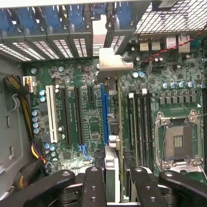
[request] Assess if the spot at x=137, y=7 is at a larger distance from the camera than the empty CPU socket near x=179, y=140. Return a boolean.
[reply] False
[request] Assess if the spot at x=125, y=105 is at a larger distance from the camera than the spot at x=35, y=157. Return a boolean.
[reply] True
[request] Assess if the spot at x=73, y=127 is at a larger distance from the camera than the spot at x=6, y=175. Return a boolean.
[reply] True
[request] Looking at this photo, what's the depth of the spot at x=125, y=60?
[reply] 26.6 centimetres.
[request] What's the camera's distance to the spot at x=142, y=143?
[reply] 27.1 centimetres.
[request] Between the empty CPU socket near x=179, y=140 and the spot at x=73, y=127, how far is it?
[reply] 17.2 centimetres.
